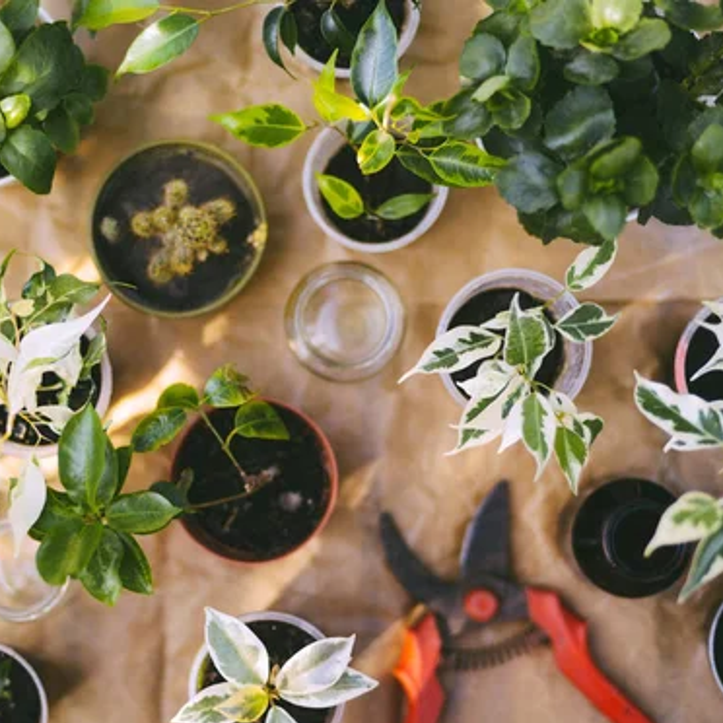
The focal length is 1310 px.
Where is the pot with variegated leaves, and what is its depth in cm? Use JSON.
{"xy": [523, 360], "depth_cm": 67.5}
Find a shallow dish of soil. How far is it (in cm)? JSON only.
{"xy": [177, 228], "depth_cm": 79.0}
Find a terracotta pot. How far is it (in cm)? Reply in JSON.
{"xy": [327, 469], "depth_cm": 78.8}
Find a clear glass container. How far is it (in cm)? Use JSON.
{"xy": [344, 321], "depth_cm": 82.7}
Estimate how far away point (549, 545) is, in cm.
80.3
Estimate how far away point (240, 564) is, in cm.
79.3
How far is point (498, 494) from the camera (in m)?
0.801
